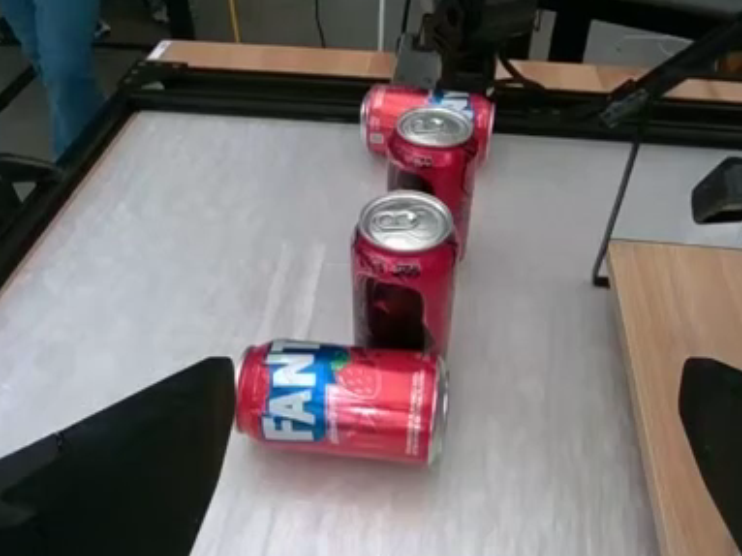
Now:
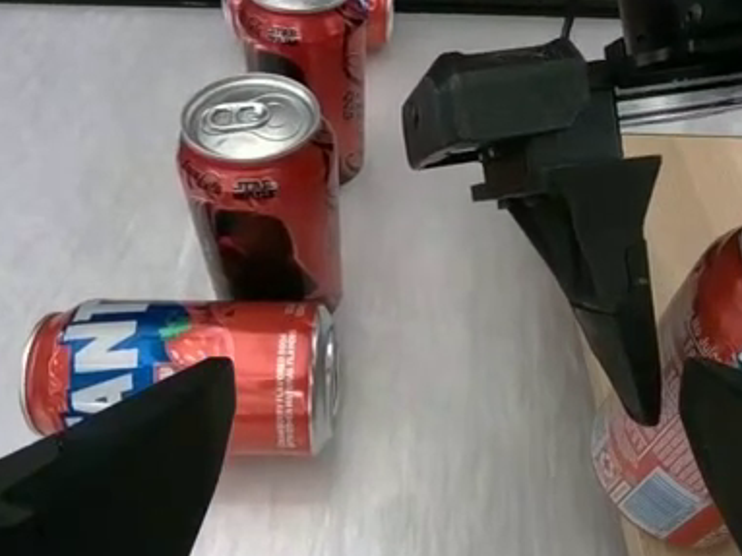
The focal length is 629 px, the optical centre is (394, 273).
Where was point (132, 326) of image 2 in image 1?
[311, 358]
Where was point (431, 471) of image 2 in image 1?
[511, 488]
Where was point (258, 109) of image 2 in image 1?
[410, 216]
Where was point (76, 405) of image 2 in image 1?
[271, 409]
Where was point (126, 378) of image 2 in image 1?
[307, 393]
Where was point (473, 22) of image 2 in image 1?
[555, 143]
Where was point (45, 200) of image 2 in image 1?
[225, 265]
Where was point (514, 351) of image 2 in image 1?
[579, 406]
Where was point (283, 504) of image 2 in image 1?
[401, 500]
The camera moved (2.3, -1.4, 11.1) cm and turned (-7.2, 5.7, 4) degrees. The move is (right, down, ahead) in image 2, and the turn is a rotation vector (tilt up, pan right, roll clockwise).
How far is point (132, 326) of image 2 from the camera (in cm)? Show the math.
Same point in image 1: (311, 358)
Lens distortion: small
Without the rotation = (311, 358) rotated by (7.2, -5.7, -4) degrees = (251, 287)
Shift in x = 251 - 132 = 119 px
Pixels from centre = 251 - 394 = -143 px
Depth = (focal length · move right - pixels from centre · move ahead) / shift = (629 · 2.3 - (-143) · 11.1) / 119 = (1446.7 - (-1587.3)) / 119 = 3034 / 119 = 25.5 cm
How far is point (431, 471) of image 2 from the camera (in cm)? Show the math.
Same point in image 1: (511, 488)
Lens distortion: small
Without the rotation = (511, 488) rotated by (7.2, -5.7, -4) degrees = (456, 395)
Shift in y = 395 - 471 = -76 px
Pixels from centre = 395 - 273 = 122 px
Depth = (focal length · move down - pixels from centre · move ahead) / shift = (629 · (-1.4) - 122 · 11.1) / (-76) = (-880.6 - 1354.2) / (-76) = -2234.8 / (-76) = 29.4 cm
